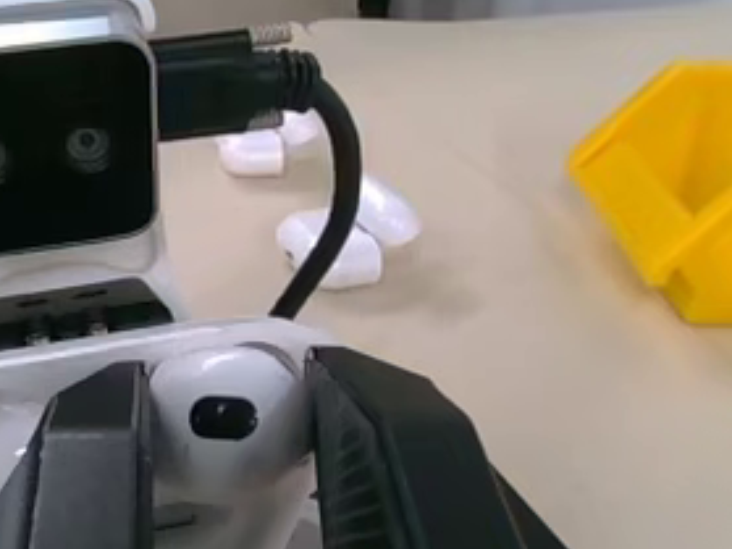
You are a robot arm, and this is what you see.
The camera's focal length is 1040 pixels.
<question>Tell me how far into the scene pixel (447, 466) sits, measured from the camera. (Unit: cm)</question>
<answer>7.6</answer>
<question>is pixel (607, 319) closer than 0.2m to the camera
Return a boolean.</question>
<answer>False</answer>
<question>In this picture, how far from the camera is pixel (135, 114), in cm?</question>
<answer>17.3</answer>
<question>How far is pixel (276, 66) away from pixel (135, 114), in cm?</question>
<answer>2.9</answer>
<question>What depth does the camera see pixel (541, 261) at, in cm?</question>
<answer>49.2</answer>
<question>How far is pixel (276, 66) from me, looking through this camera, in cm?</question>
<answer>18.7</answer>
